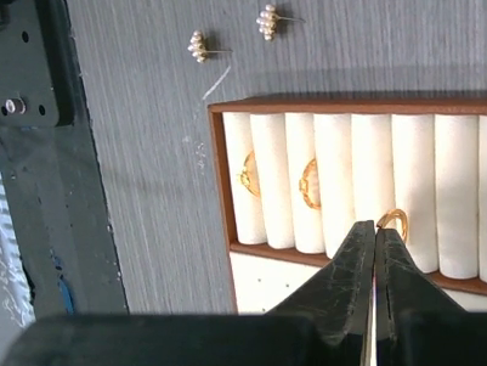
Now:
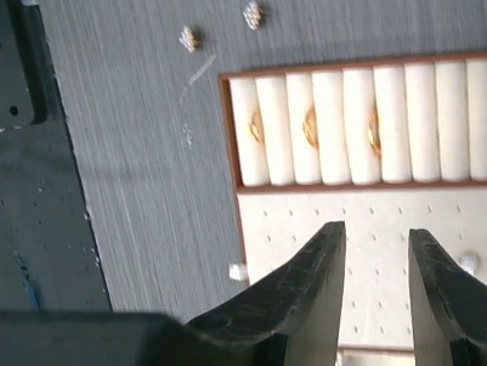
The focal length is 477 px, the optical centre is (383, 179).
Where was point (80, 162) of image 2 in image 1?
[103, 170]
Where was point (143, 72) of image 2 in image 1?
[159, 79]
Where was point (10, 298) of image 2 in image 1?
[49, 293]
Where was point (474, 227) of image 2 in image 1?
out of view
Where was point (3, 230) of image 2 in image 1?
[41, 226]
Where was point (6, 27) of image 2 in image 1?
[33, 19]
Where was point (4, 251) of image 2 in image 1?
[42, 247]
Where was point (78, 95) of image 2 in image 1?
[100, 98]
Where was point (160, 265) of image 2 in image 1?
[174, 295]
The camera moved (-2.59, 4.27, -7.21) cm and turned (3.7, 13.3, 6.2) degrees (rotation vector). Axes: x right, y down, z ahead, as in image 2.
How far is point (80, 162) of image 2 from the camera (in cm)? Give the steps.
Same point in image 1: (103, 170)
Lens distortion: small
Corrected for the turn = (103, 170) rotated by (-3.7, -13.3, -6.2) degrees = (-72, 245)
Parallax in x = -72 - 80 = -152 px
Pixels from centre = -72 - 383 = -455 px
Depth = (focal length * move right - pixels from centre * move ahead) / parallax = (477 * (-2.59) - (-455) * (-7.21)) / (-152) = (-1235.43 - 3280.55) / (-152) = -4515.98 / (-152) = 29.7 cm
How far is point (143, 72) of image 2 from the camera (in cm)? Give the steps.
Same point in image 1: (159, 79)
Lens distortion: small
Corrected for the turn = (159, 79) rotated by (-3.7, -13.3, -6.2) degrees = (-2, 133)
Parallax in x = -2 - 143 = -145 px
Pixels from centre = -2 - 383 = -385 px
Depth = (focal length * move right - pixels from centre * move ahead) / parallax = (477 * (-2.59) - (-385) * (-7.21)) / (-145) = (-1235.43 - 2775.85) / (-145) = -4011.28 / (-145) = 27.7 cm
